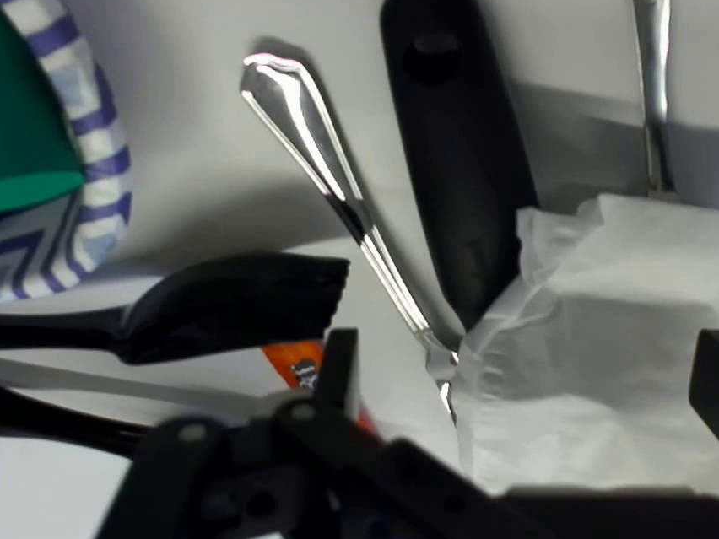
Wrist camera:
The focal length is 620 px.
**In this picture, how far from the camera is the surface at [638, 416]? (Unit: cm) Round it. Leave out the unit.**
18

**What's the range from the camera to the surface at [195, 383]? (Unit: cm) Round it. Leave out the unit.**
27

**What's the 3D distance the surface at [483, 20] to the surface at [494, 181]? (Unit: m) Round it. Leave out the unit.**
0.04

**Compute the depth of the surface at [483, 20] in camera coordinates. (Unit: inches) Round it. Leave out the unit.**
6

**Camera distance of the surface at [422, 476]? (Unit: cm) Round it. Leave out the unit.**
9

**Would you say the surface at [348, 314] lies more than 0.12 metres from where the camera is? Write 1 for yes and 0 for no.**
1

